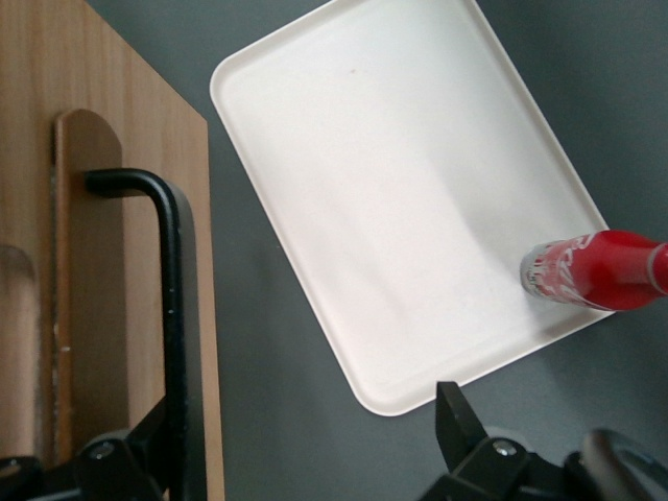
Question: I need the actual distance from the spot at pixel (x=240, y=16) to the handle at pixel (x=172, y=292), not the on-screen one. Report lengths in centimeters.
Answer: about 39.5 cm

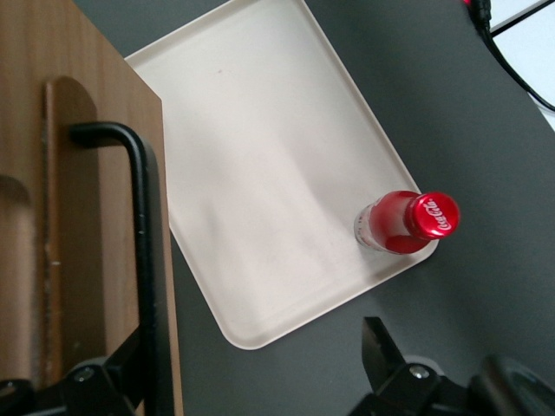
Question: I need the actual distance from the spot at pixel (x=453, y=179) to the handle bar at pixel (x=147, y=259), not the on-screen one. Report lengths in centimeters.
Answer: about 36.4 cm

